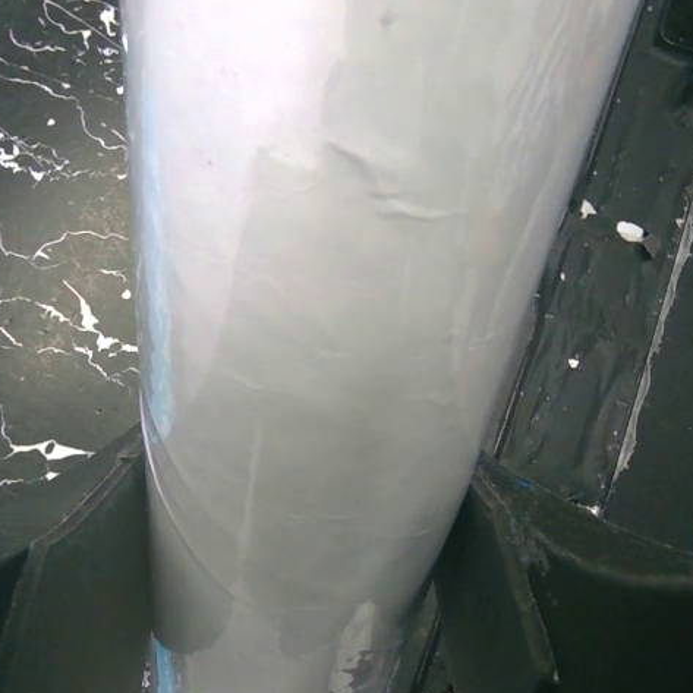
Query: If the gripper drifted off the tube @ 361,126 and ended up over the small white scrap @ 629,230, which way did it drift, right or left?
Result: Right.
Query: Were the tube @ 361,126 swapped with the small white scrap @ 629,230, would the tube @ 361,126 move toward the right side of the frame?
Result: Yes.
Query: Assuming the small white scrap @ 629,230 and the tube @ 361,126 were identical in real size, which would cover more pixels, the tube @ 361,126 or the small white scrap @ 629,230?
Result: The tube.
